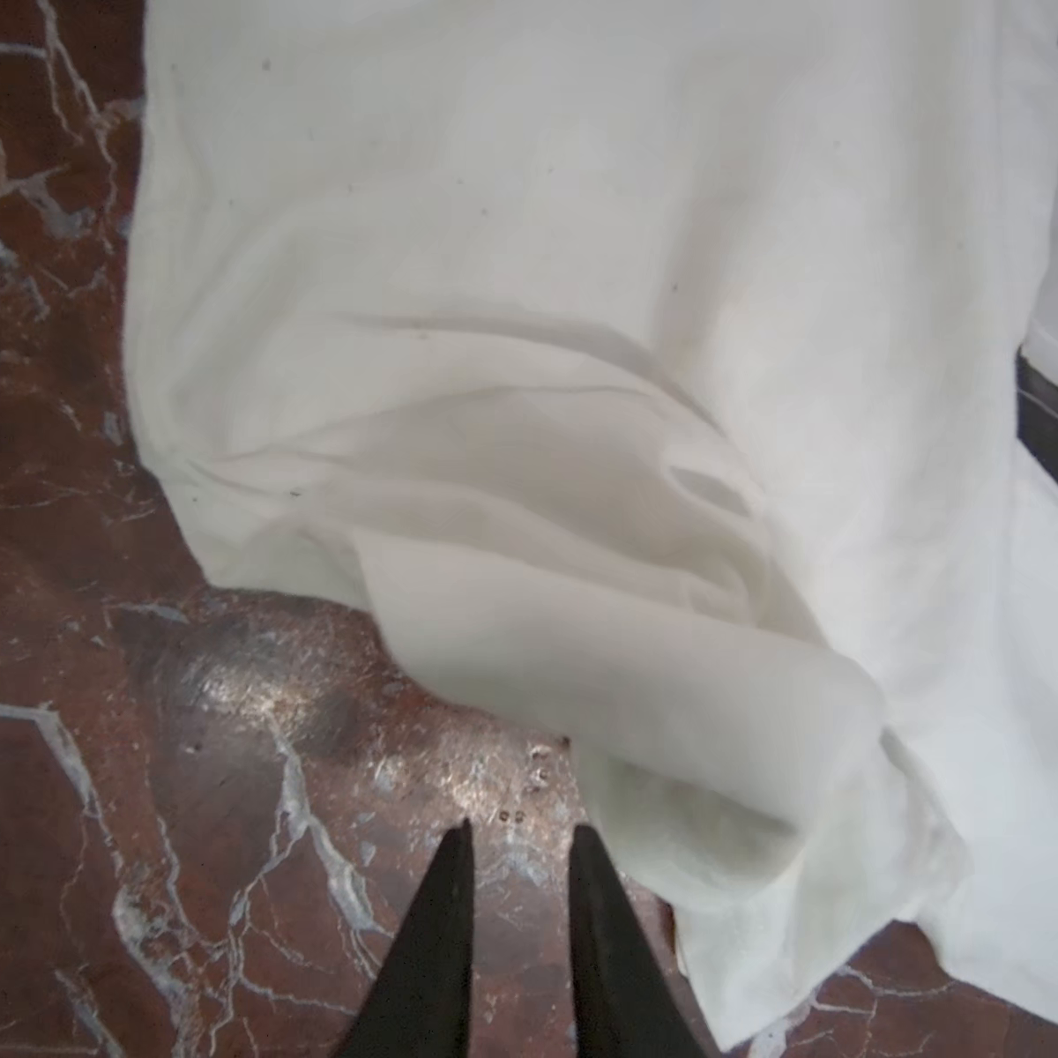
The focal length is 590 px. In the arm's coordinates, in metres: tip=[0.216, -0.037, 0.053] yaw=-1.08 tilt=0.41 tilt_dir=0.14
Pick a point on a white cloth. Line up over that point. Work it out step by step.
White cloth: at (584, 284)
Where the gripper would land: (484, 736)
Gap right in the image: about 0.024 m
Gap up in the image: about 0.097 m
Image right, in the arm's axes = (cos(yaw), sin(yaw)) = (cos(-1.08), sin(-1.08)) = (0.471, -0.882)
Image up, in the arm's axes = (-sin(yaw), cos(yaw)) = (0.882, 0.471)
Move = gap right * image right + gap up * image up = 0.024 * (0.471, -0.882) + 0.097 * (0.882, 0.471) = (0.097, 0.025) m
New position = tip + move = (0.216, -0.037) + (0.097, 0.025) = (0.313, -0.012) m
Length of the move = sqrt(0.097^2 + 0.025^2) = 0.100 m
Lined up to begin with (within 0.02 m)? 0.100 >= 0.02, so no
